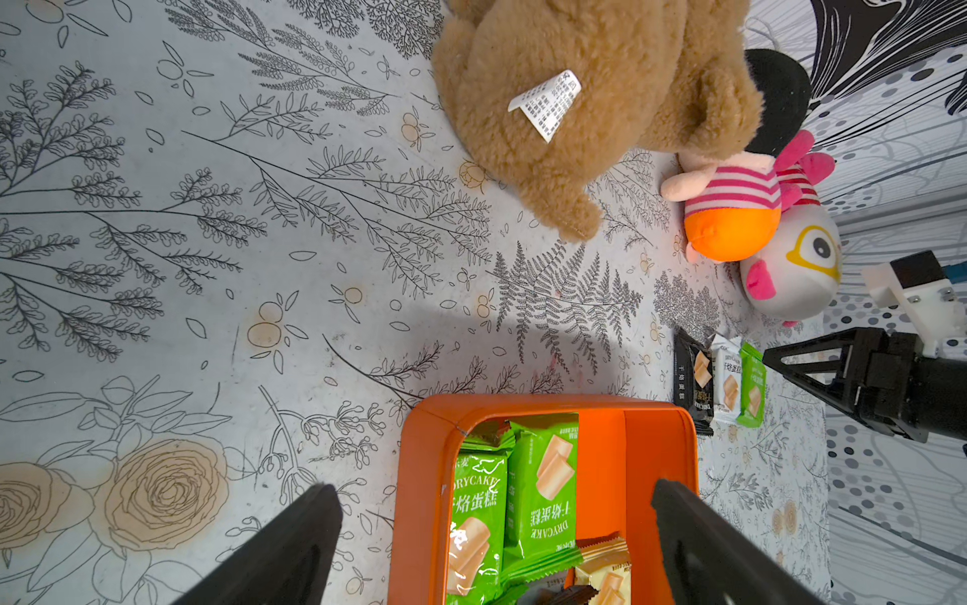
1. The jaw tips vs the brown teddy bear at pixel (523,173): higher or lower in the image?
lower
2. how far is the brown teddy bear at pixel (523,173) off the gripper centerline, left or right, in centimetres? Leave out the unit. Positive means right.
+1.9
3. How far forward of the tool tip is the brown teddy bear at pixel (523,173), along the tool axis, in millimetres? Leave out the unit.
136
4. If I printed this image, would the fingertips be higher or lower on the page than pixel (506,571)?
higher
